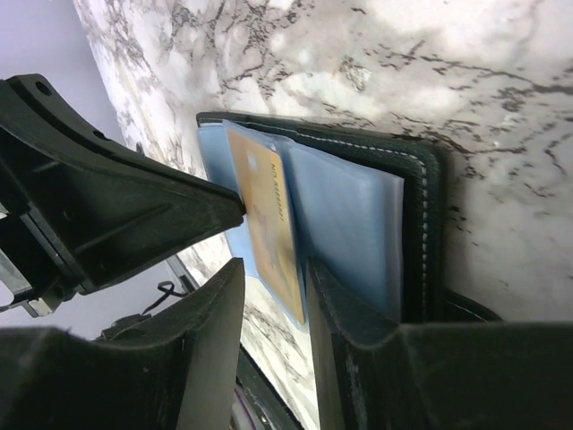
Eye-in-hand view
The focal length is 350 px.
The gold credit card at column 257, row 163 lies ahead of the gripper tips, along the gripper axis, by 31mm.
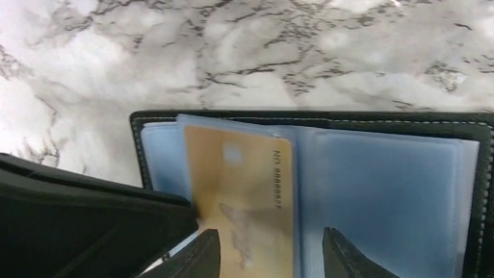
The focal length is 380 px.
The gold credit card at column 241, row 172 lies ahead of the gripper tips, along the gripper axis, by 27mm.
